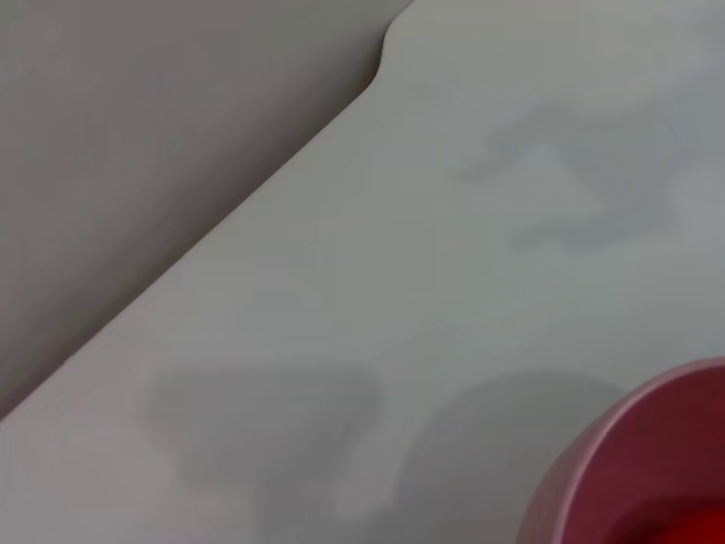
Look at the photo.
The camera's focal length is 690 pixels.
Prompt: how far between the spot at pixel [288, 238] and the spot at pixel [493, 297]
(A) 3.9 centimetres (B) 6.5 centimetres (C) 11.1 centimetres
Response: C

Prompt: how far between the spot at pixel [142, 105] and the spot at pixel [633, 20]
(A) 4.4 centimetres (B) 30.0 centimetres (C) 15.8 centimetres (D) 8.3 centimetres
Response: B

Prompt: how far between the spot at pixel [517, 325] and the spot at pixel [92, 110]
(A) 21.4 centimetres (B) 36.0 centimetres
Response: A

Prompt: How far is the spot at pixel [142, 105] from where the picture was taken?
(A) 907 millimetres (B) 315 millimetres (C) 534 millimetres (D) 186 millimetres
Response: B

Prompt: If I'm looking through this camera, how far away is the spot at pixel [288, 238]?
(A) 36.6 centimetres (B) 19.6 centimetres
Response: A

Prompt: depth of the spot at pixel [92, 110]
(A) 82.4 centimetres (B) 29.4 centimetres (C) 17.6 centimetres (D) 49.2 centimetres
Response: B

